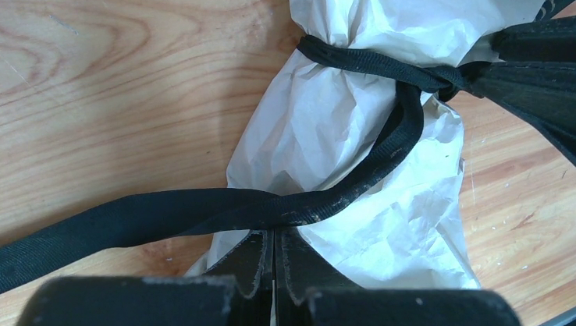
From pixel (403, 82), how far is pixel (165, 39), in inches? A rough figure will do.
My estimate is 3 in.
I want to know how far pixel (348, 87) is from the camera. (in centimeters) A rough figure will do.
Roughly 11 cm.
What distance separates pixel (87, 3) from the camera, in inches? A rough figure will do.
Depth: 4 in.
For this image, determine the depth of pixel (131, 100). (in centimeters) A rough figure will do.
Pixel (131, 100) sits about 12 cm away.
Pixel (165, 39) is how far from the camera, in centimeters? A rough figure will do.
Somewhere near 12 cm.
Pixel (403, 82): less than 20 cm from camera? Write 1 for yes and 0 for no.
1
